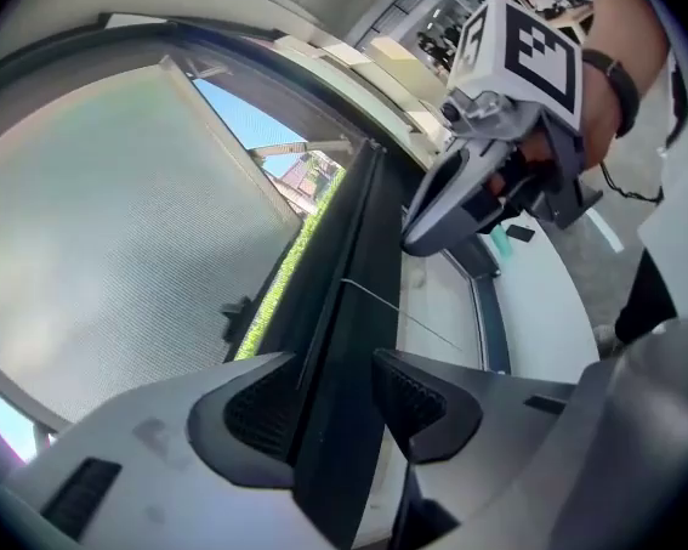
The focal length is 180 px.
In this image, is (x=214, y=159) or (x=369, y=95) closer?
(x=214, y=159)

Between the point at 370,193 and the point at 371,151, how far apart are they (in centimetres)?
18.2

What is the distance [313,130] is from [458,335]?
0.776m

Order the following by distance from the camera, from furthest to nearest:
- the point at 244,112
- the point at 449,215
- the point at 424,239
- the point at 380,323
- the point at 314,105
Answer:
the point at 244,112, the point at 314,105, the point at 380,323, the point at 424,239, the point at 449,215

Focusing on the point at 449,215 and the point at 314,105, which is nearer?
the point at 449,215

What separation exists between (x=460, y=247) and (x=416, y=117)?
2.451 m

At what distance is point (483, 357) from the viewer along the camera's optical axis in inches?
21.40

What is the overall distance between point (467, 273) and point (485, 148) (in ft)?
2.617

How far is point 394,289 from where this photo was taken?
0.701 ft

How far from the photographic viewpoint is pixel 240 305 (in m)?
0.427

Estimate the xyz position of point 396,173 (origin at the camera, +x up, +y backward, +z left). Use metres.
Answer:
(0.233, -0.379, -0.122)

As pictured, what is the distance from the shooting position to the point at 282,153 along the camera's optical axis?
0.452 m

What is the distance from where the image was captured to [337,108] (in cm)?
33.6

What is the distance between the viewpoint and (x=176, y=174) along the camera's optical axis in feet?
1.029

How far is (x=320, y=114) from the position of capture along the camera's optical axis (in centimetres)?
34.3

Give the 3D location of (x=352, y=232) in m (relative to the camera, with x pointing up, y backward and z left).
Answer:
(0.046, -0.196, -0.010)

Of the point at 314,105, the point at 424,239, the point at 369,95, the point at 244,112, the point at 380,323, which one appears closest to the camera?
the point at 424,239

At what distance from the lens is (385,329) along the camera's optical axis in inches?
6.91

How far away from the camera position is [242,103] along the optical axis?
353 mm

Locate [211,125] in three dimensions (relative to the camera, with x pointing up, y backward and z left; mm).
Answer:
(442, -368, 392)

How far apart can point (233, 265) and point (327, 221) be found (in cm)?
37.1

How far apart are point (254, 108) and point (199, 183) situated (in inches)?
10.48
